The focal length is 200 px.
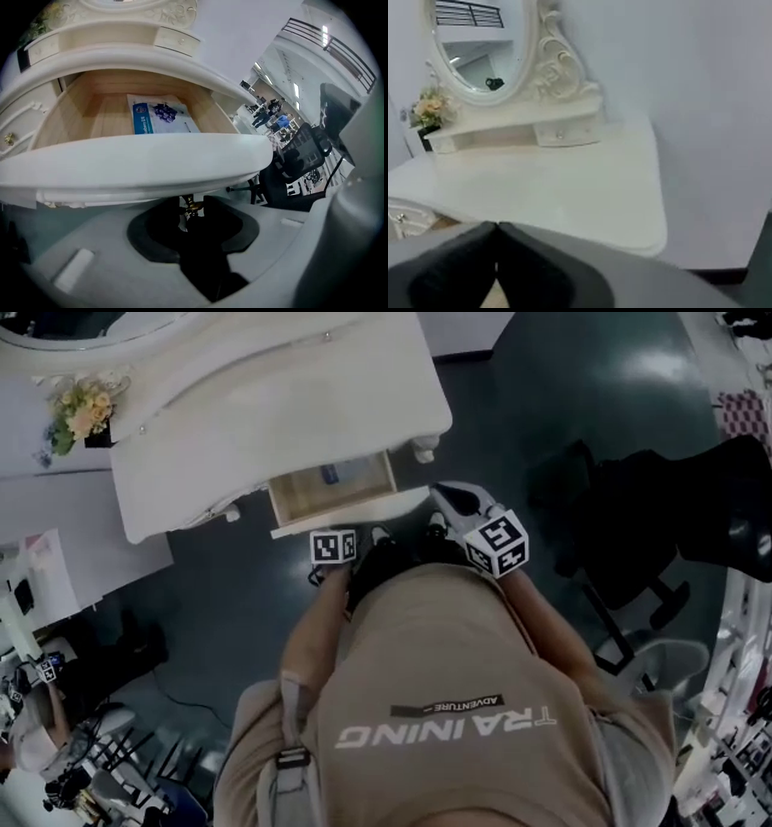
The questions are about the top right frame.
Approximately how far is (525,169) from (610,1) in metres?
0.533

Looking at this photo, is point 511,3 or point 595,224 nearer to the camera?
point 595,224

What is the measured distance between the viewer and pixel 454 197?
429 millimetres

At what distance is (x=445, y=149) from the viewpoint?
749 millimetres

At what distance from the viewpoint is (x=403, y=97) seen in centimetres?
92.7

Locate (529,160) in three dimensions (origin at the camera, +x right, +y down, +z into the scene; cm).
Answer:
(-13.6, 1.9, 55.1)

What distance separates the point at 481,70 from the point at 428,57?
11.57 inches

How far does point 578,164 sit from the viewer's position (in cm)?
48.6

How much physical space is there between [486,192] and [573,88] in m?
0.397

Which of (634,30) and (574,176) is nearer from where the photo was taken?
(574,176)

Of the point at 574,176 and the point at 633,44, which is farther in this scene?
the point at 633,44

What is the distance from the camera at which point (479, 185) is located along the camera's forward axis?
0.466 metres

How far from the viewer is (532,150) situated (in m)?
0.600

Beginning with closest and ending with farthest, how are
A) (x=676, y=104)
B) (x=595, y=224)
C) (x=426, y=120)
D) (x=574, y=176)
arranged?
(x=595, y=224) < (x=574, y=176) < (x=676, y=104) < (x=426, y=120)

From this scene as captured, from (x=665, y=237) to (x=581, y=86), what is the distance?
0.474 m

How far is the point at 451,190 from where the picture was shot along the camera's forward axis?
458mm

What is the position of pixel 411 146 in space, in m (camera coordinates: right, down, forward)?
(-1.231, -0.011, 1.160)

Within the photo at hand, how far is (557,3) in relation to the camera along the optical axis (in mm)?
538

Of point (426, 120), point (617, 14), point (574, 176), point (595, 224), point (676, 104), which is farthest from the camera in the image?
point (426, 120)

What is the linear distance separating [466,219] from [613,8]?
66.6cm

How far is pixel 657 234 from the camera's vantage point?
279 mm

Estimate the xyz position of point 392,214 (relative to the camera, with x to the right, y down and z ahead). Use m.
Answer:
(-0.678, 0.276, 0.551)

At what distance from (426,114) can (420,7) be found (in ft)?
1.697
